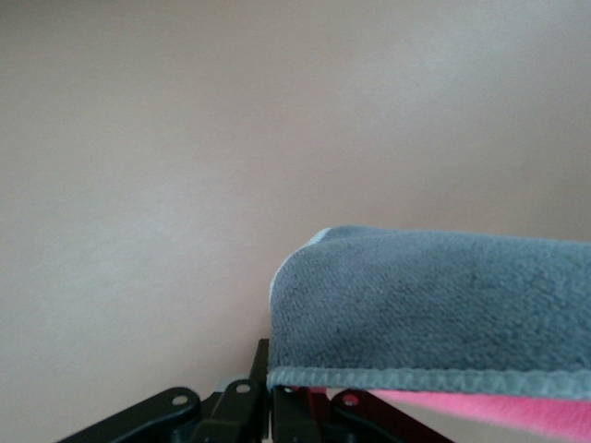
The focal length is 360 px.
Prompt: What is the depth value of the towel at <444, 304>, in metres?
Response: In this image, the depth of the towel at <444, 304> is roughly 0.111 m.

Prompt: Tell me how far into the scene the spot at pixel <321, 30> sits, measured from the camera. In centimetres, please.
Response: Measured from the camera, the spot at pixel <321, 30> is 41.6 cm away.

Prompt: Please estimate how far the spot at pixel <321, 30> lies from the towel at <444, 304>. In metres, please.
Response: distance from the spot at pixel <321, 30> to the towel at <444, 304> is roughly 0.396 m

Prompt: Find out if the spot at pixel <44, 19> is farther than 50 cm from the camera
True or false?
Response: False

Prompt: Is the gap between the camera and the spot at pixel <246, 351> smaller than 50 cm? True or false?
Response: True

